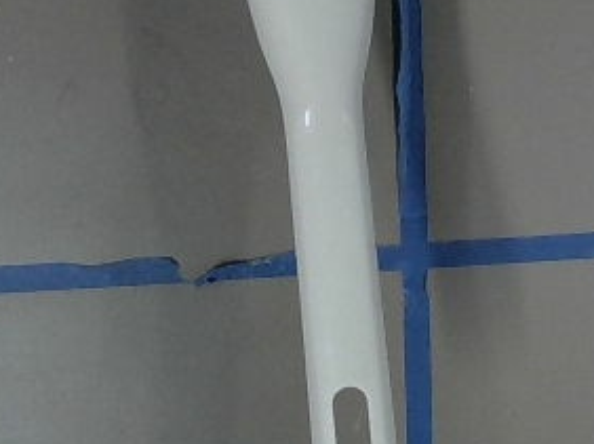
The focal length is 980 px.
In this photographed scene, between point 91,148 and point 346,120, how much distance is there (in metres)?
0.103

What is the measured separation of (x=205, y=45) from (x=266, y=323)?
10.0 cm

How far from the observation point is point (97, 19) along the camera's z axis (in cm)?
33.0

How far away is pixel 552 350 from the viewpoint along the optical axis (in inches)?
14.09

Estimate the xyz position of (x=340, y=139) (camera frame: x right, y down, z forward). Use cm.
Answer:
(1.2, -2.3, 27.9)

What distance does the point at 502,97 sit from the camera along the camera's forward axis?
0.335m

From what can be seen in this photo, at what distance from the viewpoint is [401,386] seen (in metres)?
0.361

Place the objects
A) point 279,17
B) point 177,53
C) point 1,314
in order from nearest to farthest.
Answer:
point 279,17 < point 177,53 < point 1,314

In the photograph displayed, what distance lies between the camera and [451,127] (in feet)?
1.108

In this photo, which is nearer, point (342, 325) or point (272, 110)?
point (342, 325)

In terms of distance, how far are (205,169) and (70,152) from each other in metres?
0.045

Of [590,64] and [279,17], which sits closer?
[279,17]

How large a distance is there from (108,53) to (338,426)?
0.146 meters

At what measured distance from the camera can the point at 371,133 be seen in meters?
0.338

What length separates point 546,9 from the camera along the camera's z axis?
1.076ft

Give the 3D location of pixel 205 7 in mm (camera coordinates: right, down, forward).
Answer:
(-30, -70, 328)

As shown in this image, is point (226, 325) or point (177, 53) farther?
point (226, 325)

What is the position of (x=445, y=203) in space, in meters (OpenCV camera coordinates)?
(0.053, -0.007, 0.344)

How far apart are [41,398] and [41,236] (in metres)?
0.061

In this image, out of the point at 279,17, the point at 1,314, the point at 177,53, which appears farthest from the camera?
the point at 1,314

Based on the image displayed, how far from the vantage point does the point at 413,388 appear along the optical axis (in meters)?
0.361

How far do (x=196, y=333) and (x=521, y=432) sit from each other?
12.8cm

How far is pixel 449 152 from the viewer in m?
0.340
